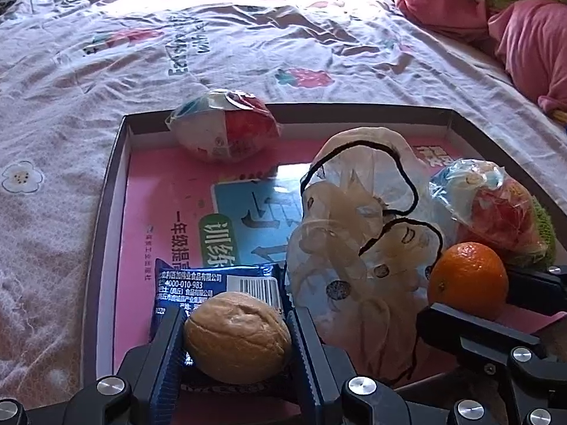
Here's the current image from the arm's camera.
1. If the arm drove the camera straight at either of the blue snack packet located at (x=217, y=282) or the walnut located at (x=236, y=345) at the same speed, which would leave more time to stop before impact?
The blue snack packet.
2. If you ran a tape measure from the lens to each object, which of the walnut located at (x=236, y=345) or the wrapped ball located at (x=226, y=126) would give the larger reading?
The wrapped ball.
